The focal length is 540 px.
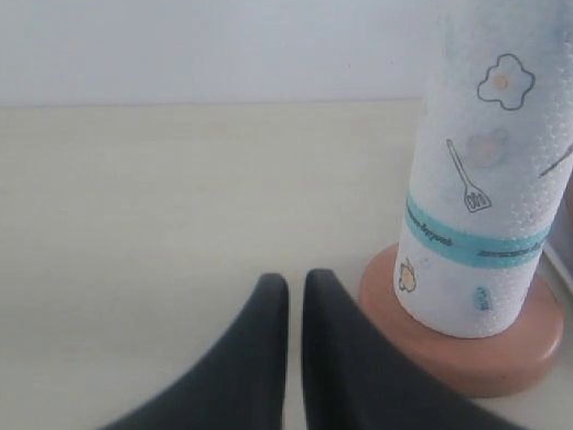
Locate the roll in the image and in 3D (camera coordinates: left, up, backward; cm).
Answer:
(507, 138), at (-9.4, 3.3, -23.0)

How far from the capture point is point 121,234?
454 mm

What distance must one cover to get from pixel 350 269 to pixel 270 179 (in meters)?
0.150

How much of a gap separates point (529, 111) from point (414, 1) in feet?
1.416

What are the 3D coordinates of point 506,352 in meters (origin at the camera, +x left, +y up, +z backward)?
(-0.126, -0.079, -0.316)

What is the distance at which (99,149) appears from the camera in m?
0.577

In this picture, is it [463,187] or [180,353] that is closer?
[463,187]

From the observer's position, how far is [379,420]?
0.206 feet

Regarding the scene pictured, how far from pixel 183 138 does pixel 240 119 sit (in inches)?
2.98

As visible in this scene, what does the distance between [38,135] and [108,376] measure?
0.369 metres

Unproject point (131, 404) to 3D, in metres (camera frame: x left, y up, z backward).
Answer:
(0.088, -0.108, -0.320)

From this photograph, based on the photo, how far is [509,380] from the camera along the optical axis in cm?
31.7

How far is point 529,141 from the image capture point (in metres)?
0.229

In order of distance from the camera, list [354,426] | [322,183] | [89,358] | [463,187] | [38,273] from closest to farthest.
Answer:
[354,426] → [463,187] → [89,358] → [38,273] → [322,183]

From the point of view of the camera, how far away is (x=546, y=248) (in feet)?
1.373

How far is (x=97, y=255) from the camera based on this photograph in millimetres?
431

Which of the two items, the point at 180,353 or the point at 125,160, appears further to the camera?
the point at 125,160

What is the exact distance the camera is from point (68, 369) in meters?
0.341
